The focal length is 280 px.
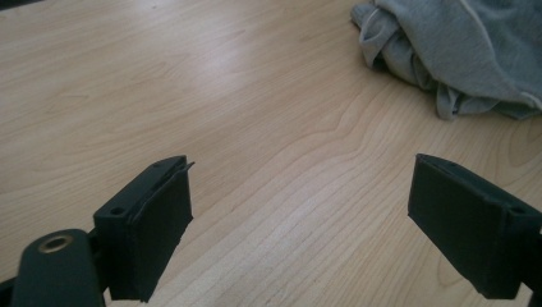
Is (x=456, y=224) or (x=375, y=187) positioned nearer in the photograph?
(x=456, y=224)

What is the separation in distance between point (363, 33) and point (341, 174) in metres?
0.143

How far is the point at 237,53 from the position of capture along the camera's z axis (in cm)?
28.3

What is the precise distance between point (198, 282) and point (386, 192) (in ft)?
0.450

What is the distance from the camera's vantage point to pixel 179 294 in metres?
0.150

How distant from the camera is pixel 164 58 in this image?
0.270 m

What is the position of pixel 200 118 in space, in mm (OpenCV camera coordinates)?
(-59, -29, 227)

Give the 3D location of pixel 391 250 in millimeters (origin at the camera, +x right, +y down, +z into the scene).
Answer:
(75, 61, 173)

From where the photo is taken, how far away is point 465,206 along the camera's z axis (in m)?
0.074

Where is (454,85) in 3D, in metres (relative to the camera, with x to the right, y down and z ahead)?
(0.152, -0.057, 0.230)

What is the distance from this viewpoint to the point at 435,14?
21.8cm

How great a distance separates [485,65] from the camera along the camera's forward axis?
0.215 metres

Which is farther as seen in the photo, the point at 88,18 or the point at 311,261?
the point at 88,18

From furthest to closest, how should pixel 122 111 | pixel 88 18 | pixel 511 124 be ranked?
pixel 88 18
pixel 511 124
pixel 122 111

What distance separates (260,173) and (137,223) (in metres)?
0.138

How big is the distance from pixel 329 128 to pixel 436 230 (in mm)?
151

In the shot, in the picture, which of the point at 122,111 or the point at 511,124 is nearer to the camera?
the point at 122,111

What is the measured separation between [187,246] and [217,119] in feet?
0.340

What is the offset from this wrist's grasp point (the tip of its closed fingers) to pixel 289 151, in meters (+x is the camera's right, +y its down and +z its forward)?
(0.004, -0.009, 0.099)

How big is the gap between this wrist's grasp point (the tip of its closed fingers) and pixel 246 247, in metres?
0.078

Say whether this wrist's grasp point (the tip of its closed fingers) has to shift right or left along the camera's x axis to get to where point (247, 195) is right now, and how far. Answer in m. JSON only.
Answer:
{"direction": "left", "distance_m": 0.026}

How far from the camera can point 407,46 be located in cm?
24.6

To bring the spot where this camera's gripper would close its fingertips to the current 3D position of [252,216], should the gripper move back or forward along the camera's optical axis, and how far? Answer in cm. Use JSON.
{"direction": "forward", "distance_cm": 6.6}

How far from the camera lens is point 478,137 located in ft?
0.772

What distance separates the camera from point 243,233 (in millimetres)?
173

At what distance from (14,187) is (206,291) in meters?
0.146

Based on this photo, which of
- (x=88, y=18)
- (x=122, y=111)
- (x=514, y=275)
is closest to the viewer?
(x=514, y=275)
